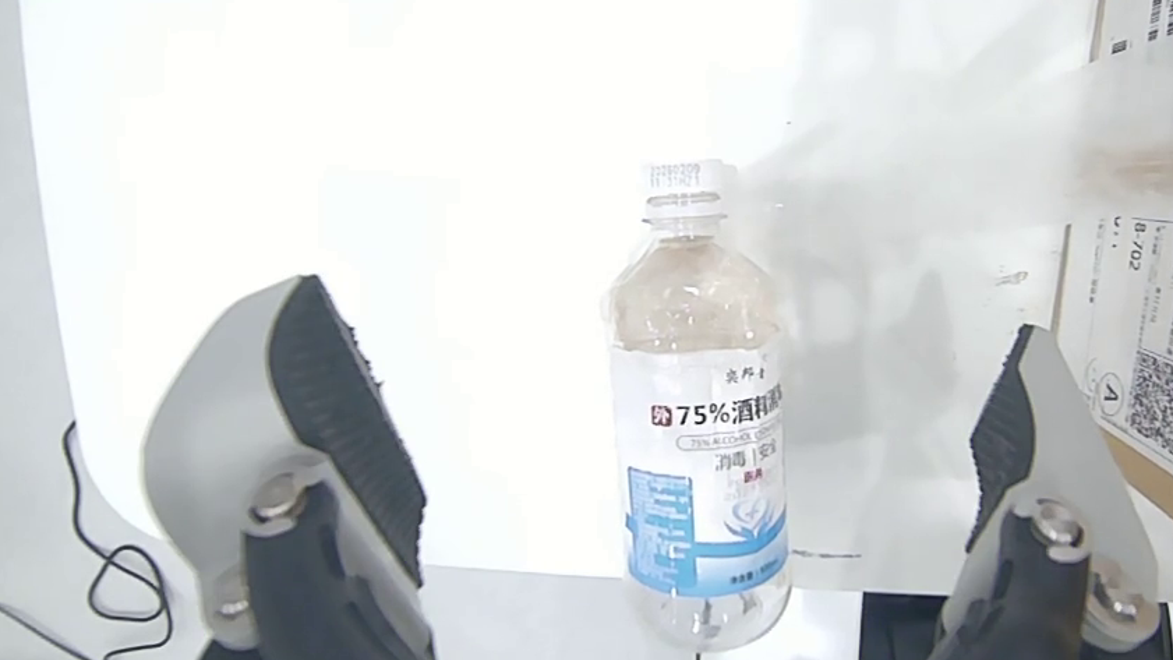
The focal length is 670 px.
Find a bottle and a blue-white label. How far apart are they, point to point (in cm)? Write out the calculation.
Bottle: pixel (696, 316), depth ≈ 21.5 cm
Blue-white label: pixel (702, 463), depth ≈ 21.7 cm
Gap in the image plane ≈ 4.8 cm
Depth gap = 21.7 − 21.5 = 0.2 cm
Total distance = √(gap in the image plane² + depth gap²) = √(4.8² + 0.2²) = 4.8 cm
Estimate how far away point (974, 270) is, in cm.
27.5
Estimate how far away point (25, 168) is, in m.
0.92
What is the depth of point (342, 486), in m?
0.09
